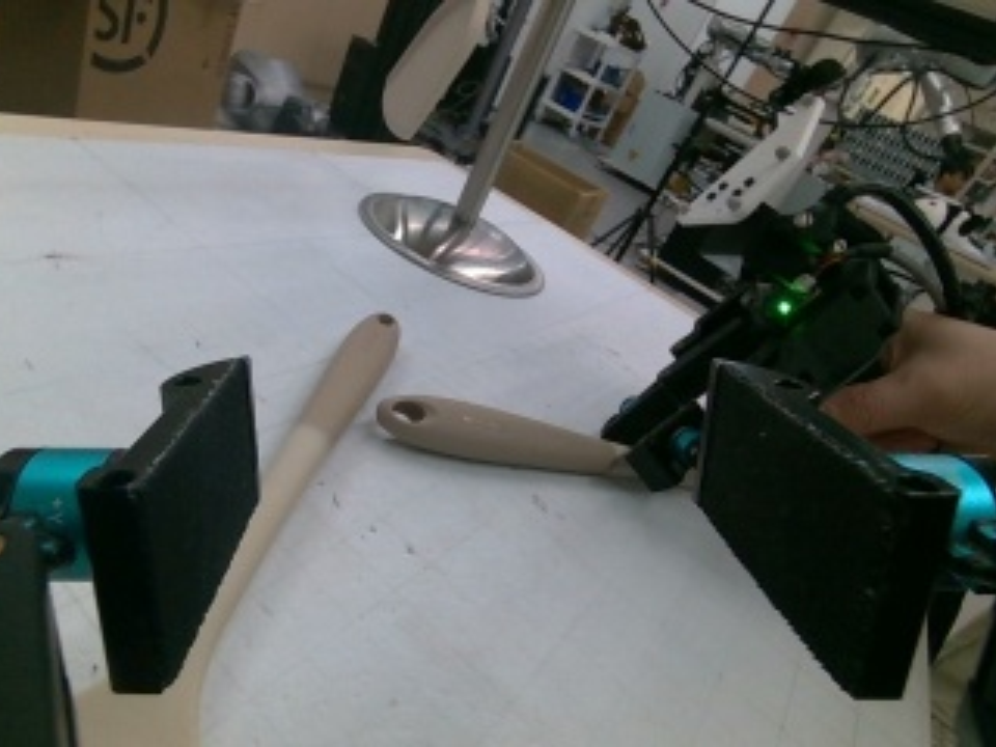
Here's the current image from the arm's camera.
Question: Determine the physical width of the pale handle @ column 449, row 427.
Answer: 21 millimeters

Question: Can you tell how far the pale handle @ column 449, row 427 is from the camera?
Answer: 277 millimeters

